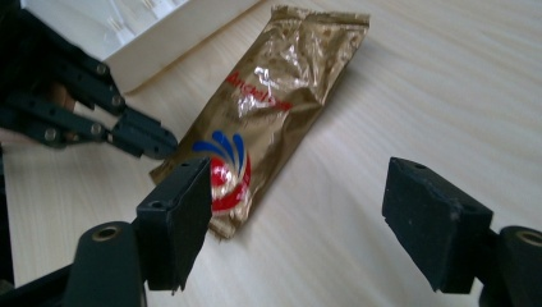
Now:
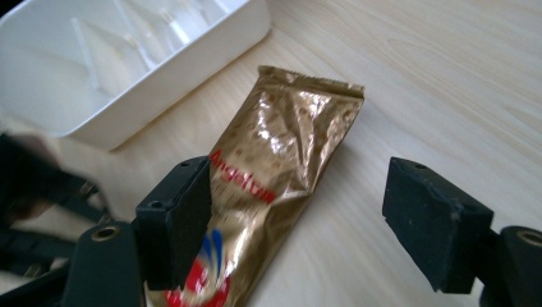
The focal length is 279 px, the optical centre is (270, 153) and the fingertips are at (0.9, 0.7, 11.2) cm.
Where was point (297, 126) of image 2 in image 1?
[309, 52]
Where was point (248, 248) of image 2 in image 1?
[267, 149]
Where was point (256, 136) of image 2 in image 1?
[272, 61]
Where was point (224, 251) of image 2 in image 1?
[245, 151]
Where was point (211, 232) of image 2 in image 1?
[233, 137]
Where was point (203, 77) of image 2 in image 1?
[216, 26]
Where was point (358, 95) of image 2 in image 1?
[364, 23]
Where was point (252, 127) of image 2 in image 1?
[268, 54]
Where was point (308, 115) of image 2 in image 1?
[319, 43]
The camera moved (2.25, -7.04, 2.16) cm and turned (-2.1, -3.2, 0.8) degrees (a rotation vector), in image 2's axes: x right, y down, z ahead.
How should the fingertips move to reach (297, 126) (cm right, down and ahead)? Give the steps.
Match in image 1: (309, 52)
Lens distortion: small
Corrected for the turn = (309, 52) rotated by (2.1, 3.2, -0.8) degrees = (324, 39)
Parallax in y = 39 − 126 = -87 px
Pixels from centre = 39 − 153 = -114 px
Depth = (focal length × move down − pixels from centre × move ahead) / parallax = (279 × (-7.04) − (-114) × 2.16) / (-87) = (-1964.16 − (-246.24)) / (-87) = -1717.92 / (-87) = 19.7 cm
Right of the camera = (x − centre x) × depth / focal length = (297 − 270) × 19.7 / 279 = 1.9 cm
Down from the camera = (y − centre y) × depth / focal length = (126 − 153) × 19.7 / 279 = -1.9 cm
From the fingertips = (right, down, depth) − fingertips = (1.9, -1.9, 19.7) − (0.9, 0.7, 11.2) = (1.0, -2.6, 8.5) cm
If I closed now, would that point be between the fingertips? no
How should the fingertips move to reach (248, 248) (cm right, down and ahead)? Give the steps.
Match in image 1: (267, 149)
Lens distortion: small
Corrected for the turn = (267, 149) rotated by (2.1, 3.2, -0.8) degrees = (282, 139)
Parallax in y = 139 − 248 = -109 px
Pixels from centre = 139 − 153 = -14 px
Depth = (focal length × move down − pixels from centre × move ahead) / parallax = (279 × (-7.04) − (-14) × 2.16) / (-109) = (-1964.16 − (-30.24)) / (-109) = -1933.92 / (-109) = 17.7 cm
Right of the camera = (x − centre x) × depth / focal length = (248 − 270) × 17.7 / 279 = -1.4 cm
Down from the camera = (y − centre y) × depth / focal length = (248 − 153) × 17.7 / 279 = 6.0 cm
From the fingertips = (right, down, depth) − fingertips = (-1.4, 6.0, 17.7) − (0.9, 0.7, 11.2) = (-2.3, 5.3, 6.5) cm
If I closed now, would that point be between the fingertips? no
